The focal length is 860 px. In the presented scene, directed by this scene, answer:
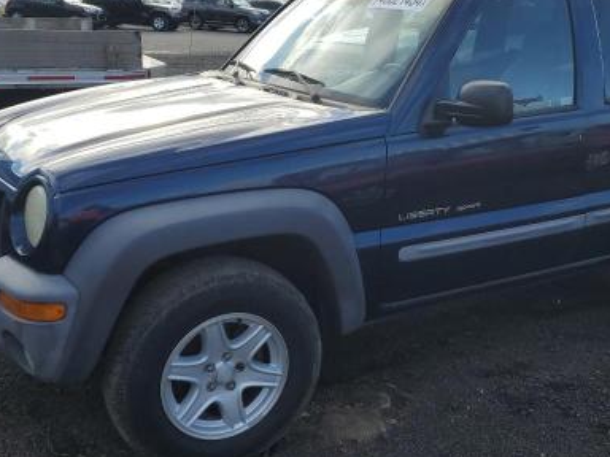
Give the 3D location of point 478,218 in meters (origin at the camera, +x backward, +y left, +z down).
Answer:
(-3.69, -0.75, -0.04)

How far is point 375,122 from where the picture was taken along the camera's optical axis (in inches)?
133

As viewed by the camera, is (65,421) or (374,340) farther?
(374,340)

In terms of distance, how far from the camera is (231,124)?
3.34m

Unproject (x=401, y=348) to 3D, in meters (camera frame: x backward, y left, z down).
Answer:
(-4.45, -0.50, 0.62)

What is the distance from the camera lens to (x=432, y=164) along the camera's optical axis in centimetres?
350

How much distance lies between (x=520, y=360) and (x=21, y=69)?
431 cm

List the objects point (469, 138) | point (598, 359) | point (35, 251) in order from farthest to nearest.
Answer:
point (598, 359) > point (469, 138) > point (35, 251)

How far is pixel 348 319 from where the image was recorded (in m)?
3.49

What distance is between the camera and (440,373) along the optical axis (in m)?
4.14

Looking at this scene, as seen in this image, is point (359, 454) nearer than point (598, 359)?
Yes

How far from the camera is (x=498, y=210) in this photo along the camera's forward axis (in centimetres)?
374

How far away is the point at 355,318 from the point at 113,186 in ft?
3.68

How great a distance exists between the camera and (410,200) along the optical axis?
3489mm

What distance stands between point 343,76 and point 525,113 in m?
0.82

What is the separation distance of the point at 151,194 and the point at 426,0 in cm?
158

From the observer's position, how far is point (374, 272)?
349 cm

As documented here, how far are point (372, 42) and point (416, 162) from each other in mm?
683

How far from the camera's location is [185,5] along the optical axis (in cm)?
3562

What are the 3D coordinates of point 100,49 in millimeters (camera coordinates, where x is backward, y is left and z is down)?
(-6824, 1580, -1389)

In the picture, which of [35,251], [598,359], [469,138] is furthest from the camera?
[598,359]

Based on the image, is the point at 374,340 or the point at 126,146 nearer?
the point at 126,146

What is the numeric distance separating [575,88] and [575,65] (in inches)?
4.1
